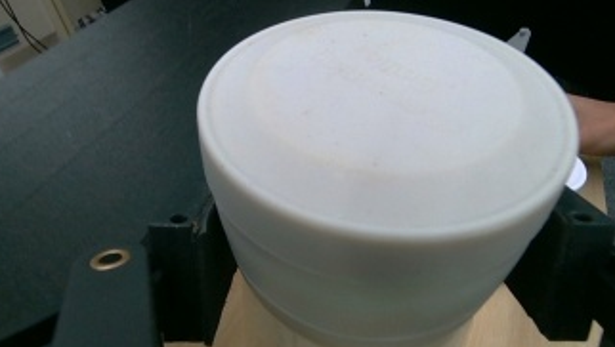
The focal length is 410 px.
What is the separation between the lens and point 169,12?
0.34m

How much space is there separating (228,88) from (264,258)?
0.099 feet

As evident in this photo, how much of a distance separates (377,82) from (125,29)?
1.006ft

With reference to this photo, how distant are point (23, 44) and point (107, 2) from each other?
14.23 inches

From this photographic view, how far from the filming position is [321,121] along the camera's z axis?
0.07 meters

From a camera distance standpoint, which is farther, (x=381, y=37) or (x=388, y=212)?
(x=381, y=37)

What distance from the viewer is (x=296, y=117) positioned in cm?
6.8

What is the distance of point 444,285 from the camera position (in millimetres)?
62

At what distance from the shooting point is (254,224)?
6.2 centimetres

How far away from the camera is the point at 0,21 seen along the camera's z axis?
132.9cm

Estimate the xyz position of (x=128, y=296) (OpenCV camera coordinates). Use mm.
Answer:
(-27, 19, 64)

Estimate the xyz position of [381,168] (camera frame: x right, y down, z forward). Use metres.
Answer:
(0.011, -0.001, 0.061)

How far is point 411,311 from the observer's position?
0.218 ft

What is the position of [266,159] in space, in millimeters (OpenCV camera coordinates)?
(-6, -2, 62)

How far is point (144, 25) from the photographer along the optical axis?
12.66 inches

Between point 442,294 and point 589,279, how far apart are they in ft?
0.11

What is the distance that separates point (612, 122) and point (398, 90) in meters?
0.45

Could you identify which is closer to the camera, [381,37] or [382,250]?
[382,250]

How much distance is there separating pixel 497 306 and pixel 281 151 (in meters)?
0.34

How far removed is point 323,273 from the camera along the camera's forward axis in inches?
2.42
